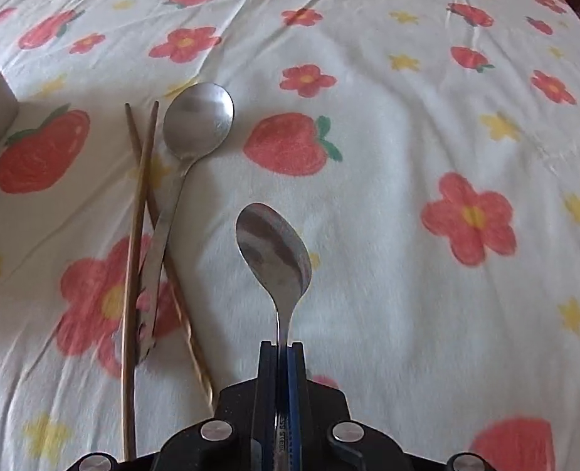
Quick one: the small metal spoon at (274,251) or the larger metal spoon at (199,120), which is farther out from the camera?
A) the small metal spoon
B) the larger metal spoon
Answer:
B)
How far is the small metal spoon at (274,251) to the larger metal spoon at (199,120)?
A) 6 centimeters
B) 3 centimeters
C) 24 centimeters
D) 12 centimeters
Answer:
D)
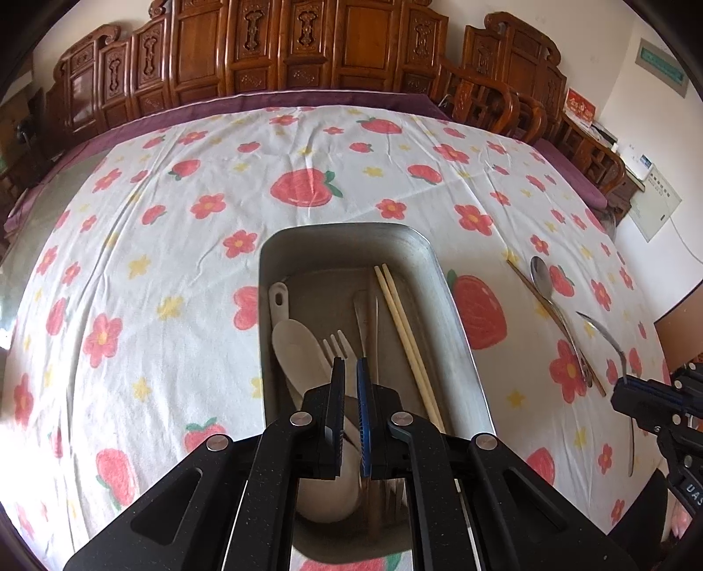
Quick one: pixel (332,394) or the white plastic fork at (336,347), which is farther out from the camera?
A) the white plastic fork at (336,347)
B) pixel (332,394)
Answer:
A)
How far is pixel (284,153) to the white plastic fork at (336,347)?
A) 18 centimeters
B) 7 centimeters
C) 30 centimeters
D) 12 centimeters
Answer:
C)
